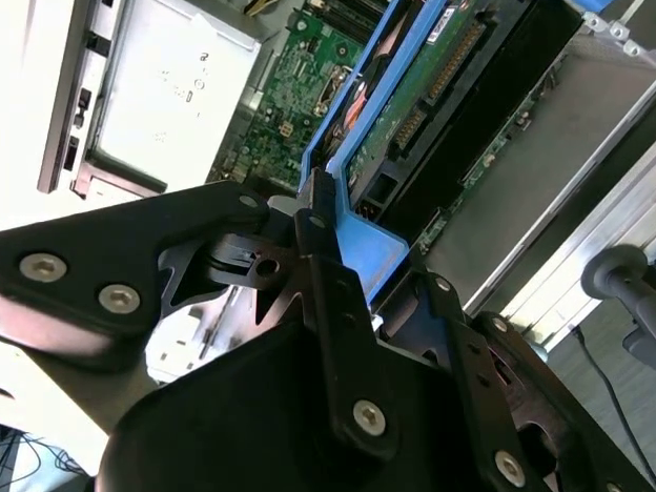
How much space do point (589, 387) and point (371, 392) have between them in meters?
2.27

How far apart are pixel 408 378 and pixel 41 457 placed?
7.570 ft

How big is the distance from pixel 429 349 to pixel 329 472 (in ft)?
0.17

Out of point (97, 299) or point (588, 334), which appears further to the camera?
point (588, 334)

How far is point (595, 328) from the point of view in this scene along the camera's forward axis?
1.69m

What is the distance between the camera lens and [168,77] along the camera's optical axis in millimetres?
264

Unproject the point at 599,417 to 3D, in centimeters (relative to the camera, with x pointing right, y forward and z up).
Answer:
(131.3, 199.1, -83.1)

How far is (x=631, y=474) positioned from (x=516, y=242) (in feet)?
0.85

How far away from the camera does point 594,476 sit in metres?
0.08

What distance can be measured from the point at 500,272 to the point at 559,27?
244 mm

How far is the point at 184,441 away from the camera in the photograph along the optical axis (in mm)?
55

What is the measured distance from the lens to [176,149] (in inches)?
11.33

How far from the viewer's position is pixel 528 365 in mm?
106

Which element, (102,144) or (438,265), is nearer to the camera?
(102,144)

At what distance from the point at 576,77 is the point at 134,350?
1.415 ft

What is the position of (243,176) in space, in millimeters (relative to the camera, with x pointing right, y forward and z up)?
(-90, 443, 75)

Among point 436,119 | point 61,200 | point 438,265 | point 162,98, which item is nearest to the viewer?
point 436,119

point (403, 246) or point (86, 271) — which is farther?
point (403, 246)

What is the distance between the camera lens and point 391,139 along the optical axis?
134mm

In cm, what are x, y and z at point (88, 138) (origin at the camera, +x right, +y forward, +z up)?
(-16.0, 27.5, 7.2)

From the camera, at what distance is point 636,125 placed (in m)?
0.27

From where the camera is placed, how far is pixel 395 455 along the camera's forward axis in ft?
0.22

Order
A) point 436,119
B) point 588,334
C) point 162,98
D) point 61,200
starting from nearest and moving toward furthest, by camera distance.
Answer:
point 436,119 < point 162,98 < point 61,200 < point 588,334
